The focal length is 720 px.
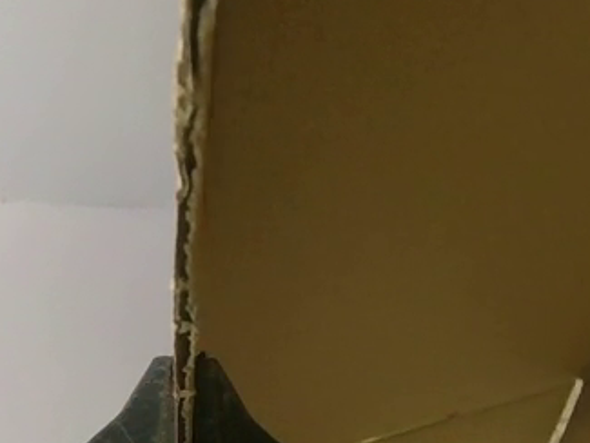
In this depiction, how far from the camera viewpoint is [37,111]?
0.75 metres

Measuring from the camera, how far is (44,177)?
86.3cm

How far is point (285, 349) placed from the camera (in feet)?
0.62

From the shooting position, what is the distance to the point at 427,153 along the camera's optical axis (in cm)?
16.0

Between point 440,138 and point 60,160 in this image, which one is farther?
point 60,160

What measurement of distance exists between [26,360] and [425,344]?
70.4 cm

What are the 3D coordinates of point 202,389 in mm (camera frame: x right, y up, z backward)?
(-16, -29, -120)

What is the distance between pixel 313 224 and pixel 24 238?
81.6 cm

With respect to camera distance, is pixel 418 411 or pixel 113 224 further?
pixel 113 224

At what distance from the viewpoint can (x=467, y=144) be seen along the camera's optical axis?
0.541 feet

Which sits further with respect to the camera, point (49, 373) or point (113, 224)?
point (113, 224)

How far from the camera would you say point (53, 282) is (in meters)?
0.88

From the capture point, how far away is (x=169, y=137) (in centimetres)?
82.5

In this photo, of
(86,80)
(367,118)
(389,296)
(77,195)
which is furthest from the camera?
(77,195)

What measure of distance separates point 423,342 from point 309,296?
0.07 metres

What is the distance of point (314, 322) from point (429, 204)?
1.66 inches

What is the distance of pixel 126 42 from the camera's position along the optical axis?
0.68m

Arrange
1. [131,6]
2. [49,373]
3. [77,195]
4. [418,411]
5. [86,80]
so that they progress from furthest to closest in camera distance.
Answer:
[77,195]
[49,373]
[86,80]
[131,6]
[418,411]

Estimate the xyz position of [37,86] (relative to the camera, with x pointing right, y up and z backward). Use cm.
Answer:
(-26.4, 13.9, -71.8)

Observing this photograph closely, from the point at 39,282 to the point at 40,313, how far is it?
0.140 ft

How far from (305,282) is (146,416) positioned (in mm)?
74

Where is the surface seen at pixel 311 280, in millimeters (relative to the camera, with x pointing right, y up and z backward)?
(4, -14, -174)

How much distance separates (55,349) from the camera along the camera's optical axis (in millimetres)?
836
